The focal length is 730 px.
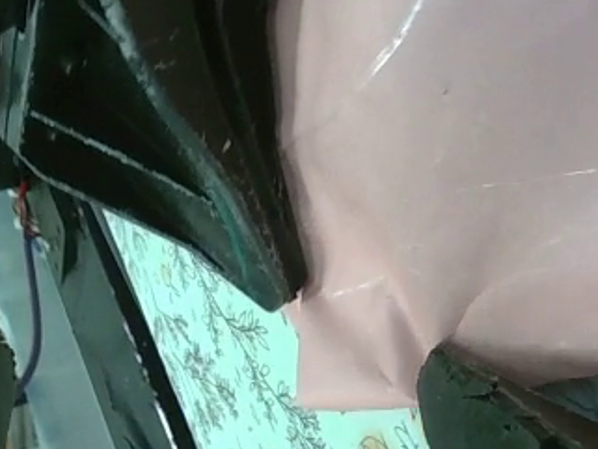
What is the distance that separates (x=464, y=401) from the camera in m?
0.128

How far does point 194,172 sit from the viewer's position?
0.173 metres

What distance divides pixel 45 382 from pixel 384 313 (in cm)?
57.3

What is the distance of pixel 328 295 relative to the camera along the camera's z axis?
0.600ft

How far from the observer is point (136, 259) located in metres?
0.332

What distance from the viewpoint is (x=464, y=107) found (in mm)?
133

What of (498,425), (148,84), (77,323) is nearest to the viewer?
(498,425)

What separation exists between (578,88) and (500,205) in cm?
2.7

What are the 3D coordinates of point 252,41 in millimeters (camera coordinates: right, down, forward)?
(-11, -40, 164)

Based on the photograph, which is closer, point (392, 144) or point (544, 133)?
point (544, 133)

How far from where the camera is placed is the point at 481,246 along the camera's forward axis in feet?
0.447

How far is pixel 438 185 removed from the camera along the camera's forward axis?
14.3 cm

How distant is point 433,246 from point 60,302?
0.419m

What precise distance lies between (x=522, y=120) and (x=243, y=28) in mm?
66

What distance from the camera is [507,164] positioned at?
128 millimetres

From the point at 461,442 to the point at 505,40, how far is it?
0.068 metres

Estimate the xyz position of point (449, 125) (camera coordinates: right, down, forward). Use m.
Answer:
(0.027, -0.018, 0.137)

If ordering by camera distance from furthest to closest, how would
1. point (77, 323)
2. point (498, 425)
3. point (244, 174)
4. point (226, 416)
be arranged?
1. point (77, 323)
2. point (226, 416)
3. point (244, 174)
4. point (498, 425)

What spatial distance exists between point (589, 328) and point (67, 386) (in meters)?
0.504

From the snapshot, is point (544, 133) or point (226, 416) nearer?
point (544, 133)

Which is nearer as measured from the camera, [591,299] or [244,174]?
[591,299]

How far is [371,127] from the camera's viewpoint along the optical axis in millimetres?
154

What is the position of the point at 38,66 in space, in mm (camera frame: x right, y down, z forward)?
(-56, -34, 154)
